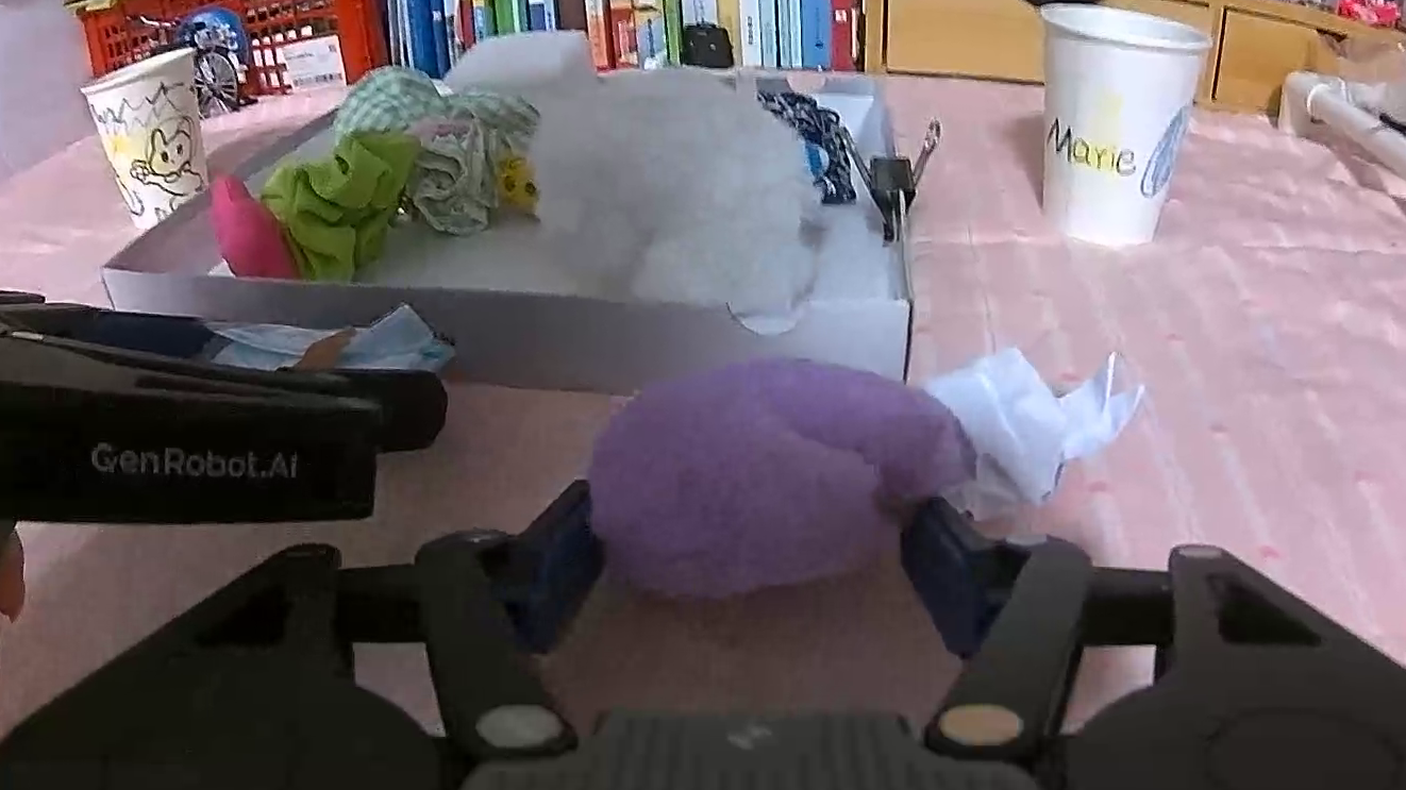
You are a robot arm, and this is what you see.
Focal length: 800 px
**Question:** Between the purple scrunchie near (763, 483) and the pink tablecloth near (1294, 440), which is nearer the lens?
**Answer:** The purple scrunchie.

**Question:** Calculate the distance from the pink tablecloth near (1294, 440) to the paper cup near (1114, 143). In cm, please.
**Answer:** 14.0cm.

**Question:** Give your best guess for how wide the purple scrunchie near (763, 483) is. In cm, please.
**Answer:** 3.9cm.

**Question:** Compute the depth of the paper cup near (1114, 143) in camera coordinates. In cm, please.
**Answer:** 28.7cm.

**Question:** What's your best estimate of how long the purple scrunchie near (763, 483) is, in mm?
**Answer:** 64mm.

